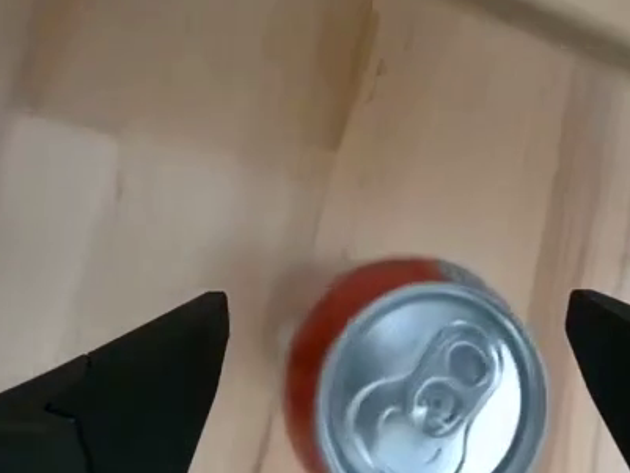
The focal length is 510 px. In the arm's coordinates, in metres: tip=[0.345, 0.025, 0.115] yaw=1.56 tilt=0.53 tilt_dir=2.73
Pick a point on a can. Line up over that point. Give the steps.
Can: at (417, 401)
Where the gripper would land: (318, 295)
Offset right in the picture ~ 0.003 m
Offset up in the picture ~ -0.021 m
Picture right, in the arm's axes = (cos(yaw), sin(yaw)) = (cos(1.56), sin(1.56)) = (0.011, 1.000)
Picture up, in the arm's axes = (-sin(yaw), cos(yaw)) = (-1.000, 0.011)
Move = offset right * picture right + offset up * picture up = 0.003 * (0.011, 1.000) + (-0.021) * (-1.000, 0.011) = (0.021, 0.003) m
Target = tip + move = (0.345, 0.025) + (0.021, 0.003) = (0.366, 0.028) m
Distance to move = sqrt(0.021**2 + 0.003**2) = 0.021 m
Lined up already (within 0.02 m)? 0.021 >= 0.02, so no
